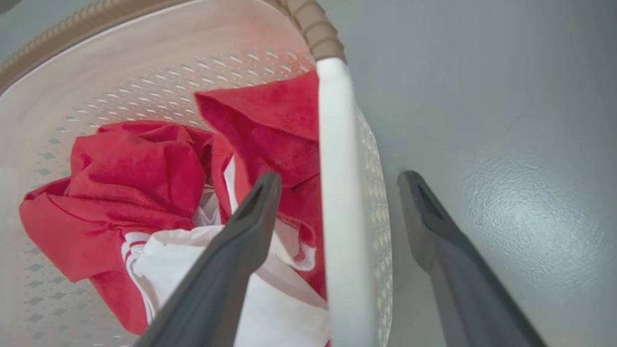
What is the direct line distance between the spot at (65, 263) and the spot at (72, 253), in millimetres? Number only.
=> 10
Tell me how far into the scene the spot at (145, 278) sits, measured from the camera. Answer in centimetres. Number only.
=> 17.3
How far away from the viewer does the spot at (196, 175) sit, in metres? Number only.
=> 0.223
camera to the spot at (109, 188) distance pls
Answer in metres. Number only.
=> 0.191
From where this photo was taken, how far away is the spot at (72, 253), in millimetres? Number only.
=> 193
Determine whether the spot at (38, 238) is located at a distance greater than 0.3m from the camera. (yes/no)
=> no
